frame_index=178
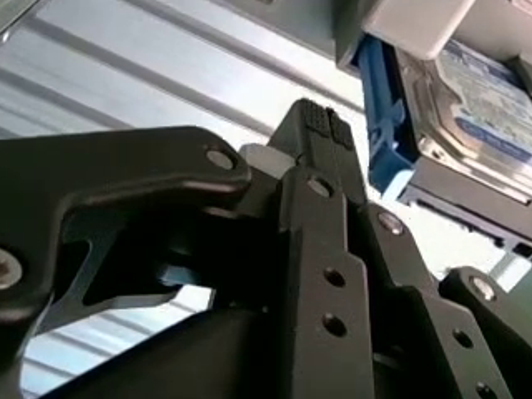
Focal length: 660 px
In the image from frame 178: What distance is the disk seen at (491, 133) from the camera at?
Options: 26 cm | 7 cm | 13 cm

26 cm

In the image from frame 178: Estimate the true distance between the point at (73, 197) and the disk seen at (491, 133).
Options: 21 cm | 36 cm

21 cm

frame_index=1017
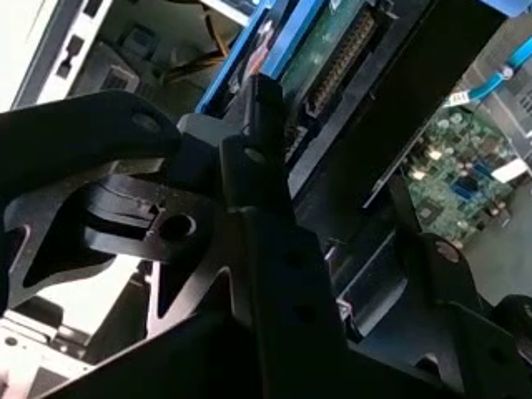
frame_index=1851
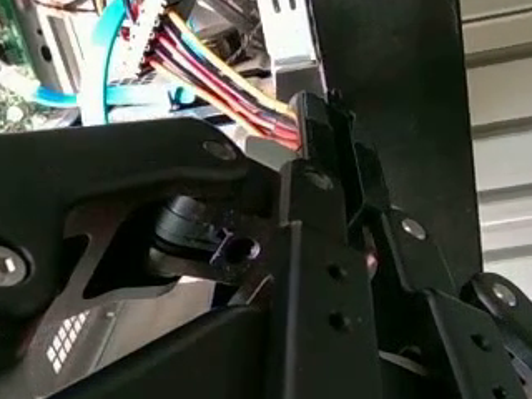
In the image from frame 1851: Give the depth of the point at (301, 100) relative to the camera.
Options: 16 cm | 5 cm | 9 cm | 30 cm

16 cm

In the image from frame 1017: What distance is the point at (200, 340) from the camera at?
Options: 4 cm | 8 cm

8 cm

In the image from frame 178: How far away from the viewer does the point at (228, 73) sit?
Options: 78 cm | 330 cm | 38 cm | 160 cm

38 cm

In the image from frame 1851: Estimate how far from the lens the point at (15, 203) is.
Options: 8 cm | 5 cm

8 cm

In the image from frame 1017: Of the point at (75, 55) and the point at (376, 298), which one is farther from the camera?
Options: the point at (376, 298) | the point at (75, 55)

the point at (75, 55)

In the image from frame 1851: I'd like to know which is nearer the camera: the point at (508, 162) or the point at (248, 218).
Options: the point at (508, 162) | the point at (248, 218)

the point at (248, 218)

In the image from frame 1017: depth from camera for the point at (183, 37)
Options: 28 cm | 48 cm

48 cm

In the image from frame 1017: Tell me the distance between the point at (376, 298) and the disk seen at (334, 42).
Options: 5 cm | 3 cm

5 cm

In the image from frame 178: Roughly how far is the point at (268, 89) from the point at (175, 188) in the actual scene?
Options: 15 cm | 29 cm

29 cm

